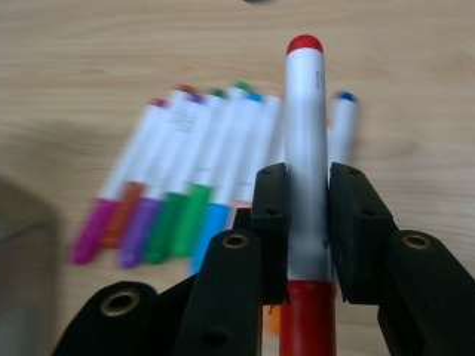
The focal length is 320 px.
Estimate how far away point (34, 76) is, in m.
0.33
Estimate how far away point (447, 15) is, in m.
0.24
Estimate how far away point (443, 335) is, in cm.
4.8
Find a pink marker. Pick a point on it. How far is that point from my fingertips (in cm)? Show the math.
Where the fingertips would meet: pixel (301, 196), depth ~ 11.2 cm
Pink marker: pixel (109, 196), depth ~ 22.5 cm
Forward = object depth - fingertip depth = 22.5 - 11.2 = 11.3 cm
Right of the fingertips ~ -12.6 cm
Down from the fingertips ~ 0.7 cm
Total distance = sqrt(forward**2 + right**2 + down**2) = sqrt(11.3**2 + (-12.6)**2 + 0.7**2) = 16.9 cm
